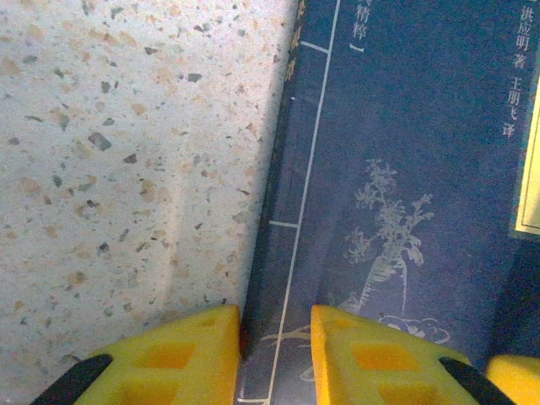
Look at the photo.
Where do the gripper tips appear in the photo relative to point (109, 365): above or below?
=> The gripper tips appear above point (109, 365) in the photo.
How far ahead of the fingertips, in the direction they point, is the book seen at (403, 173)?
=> It's 2.7 centimeters.
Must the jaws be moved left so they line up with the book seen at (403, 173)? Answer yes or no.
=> no
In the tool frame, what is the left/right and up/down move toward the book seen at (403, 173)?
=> Go 3.9 centimeters to the right and 3.5 centimeters up.
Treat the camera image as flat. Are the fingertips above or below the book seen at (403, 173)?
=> In the camera image, the fingertips are below the book seen at (403, 173).
